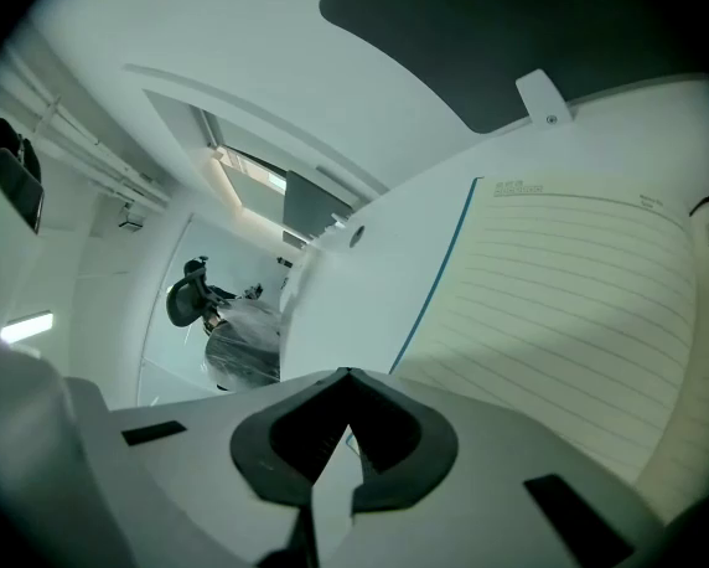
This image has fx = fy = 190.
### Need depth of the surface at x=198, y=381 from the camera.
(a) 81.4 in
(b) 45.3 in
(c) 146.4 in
(a)

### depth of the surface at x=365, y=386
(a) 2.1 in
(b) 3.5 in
(b)

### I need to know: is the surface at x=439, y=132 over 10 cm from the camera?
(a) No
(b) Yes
(b)

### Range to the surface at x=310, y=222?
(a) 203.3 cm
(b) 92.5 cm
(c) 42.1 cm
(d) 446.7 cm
(b)

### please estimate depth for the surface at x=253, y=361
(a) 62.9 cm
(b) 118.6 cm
(a)

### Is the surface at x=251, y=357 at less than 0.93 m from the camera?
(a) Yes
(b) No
(a)

